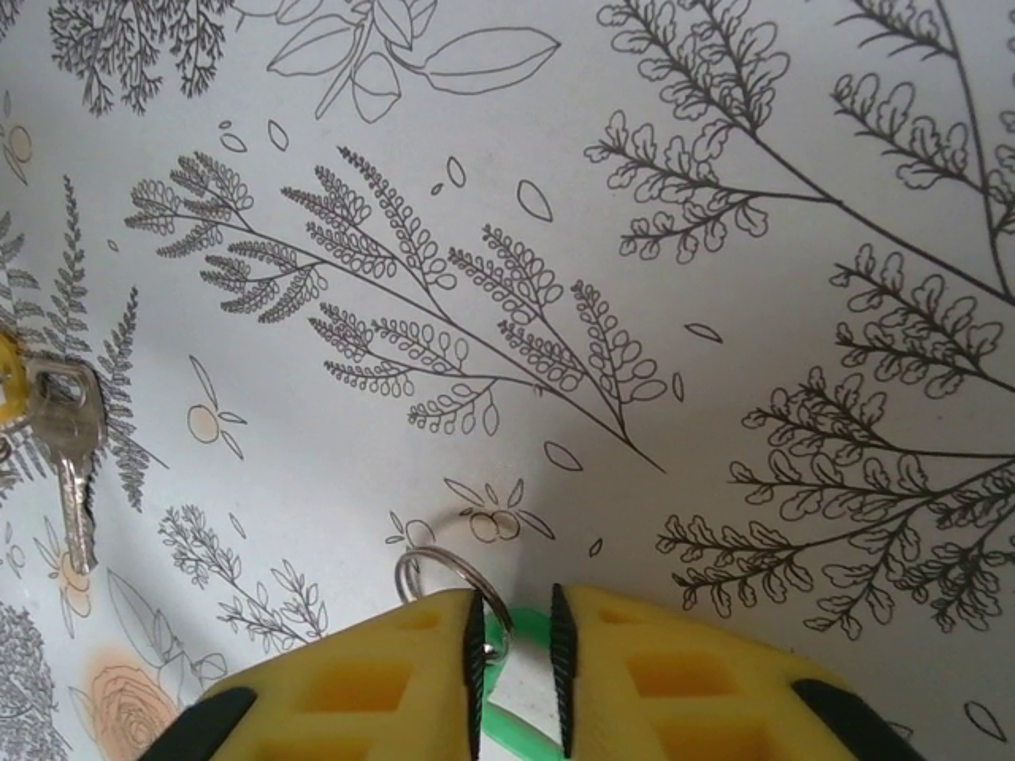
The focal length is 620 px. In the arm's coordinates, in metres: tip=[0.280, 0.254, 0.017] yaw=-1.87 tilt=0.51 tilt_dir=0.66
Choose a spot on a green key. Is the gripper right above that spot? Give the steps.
Green key: pixel (511, 706)
Going straight down, the gripper lands at: (533, 599)
Error right in the picture ≈ -0.005 m
Error up in the picture ≈ -0.020 m
Picture right, in the arm's axes = (cos(yaw), sin(yaw)) = (cos(-1.87), sin(-1.87)) = (-0.295, -0.956)
Picture up, in the arm's axes = (-sin(yaw), cos(yaw)) = (0.956, -0.295)
Move = error right · picture right + error up · picture up = -0.005 · (-0.295, -0.956) + (-0.020) · (0.956, -0.295) = (-0.018, 0.011) m
Target = tip + move = (0.280, 0.254) + (-0.018, 0.011) = (0.262, 0.265) m
Distance to move = √((-0.018)² + 0.011²) = 0.021 m
Lined up (within 0.02 m)? 0.021 ≥ 0.02, so no
